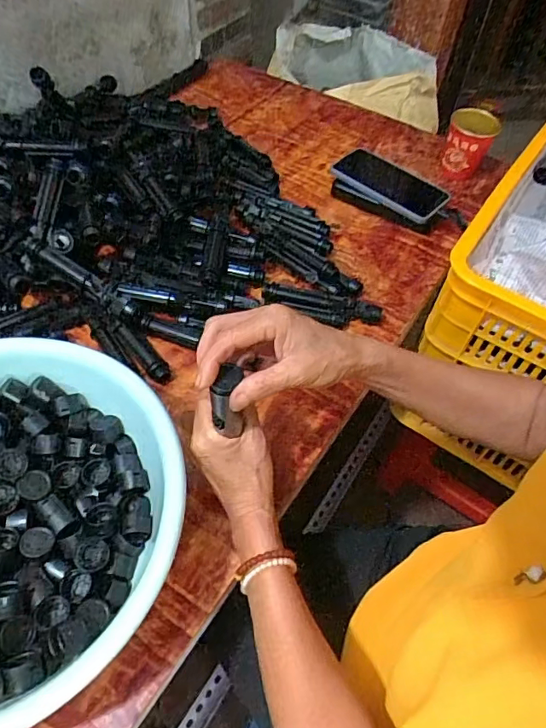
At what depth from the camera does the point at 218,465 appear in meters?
0.411

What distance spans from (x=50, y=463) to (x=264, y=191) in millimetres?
461

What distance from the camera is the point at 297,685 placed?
13.47 inches

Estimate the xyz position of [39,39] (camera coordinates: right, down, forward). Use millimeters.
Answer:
(-320, -445, 691)

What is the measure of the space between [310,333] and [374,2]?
149.2 centimetres

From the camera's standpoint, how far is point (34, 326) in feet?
1.869

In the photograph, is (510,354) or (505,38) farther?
(505,38)

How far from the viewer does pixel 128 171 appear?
0.636m

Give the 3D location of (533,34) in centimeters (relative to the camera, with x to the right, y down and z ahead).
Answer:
(89.2, -112.8, 172.5)

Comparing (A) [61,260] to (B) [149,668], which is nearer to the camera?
(B) [149,668]

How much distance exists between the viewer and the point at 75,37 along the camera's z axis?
2.378 feet

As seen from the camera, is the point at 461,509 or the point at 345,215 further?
the point at 461,509

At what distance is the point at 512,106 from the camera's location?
1.905m

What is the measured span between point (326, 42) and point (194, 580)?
1.088 meters

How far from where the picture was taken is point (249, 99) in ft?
2.891

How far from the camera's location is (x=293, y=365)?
1.211ft

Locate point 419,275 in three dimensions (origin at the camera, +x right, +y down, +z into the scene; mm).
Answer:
(189, -114, 653)

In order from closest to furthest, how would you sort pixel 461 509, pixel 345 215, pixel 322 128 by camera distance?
1. pixel 345 215
2. pixel 322 128
3. pixel 461 509

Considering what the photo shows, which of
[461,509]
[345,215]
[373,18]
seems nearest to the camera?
[345,215]

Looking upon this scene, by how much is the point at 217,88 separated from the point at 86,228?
1.542ft

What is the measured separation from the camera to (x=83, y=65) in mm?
748

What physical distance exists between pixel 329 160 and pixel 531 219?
304mm

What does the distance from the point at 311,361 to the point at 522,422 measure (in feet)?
0.673
